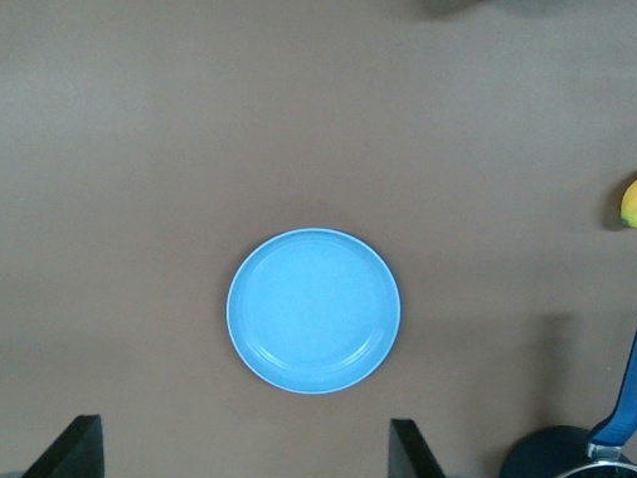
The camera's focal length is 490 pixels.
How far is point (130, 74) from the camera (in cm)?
52.9
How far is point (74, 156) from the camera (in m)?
0.547
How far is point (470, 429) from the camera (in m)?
0.609
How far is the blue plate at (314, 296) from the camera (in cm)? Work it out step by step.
Actual span ≈ 19.9 cm
Edge pixels: (227, 311), (399, 311)
Span in the image = 399 − 227 = 172 px
Depth = focal length × actual span ÷ span in the image = 490 × 19.9 ÷ 172 = 56.7 cm
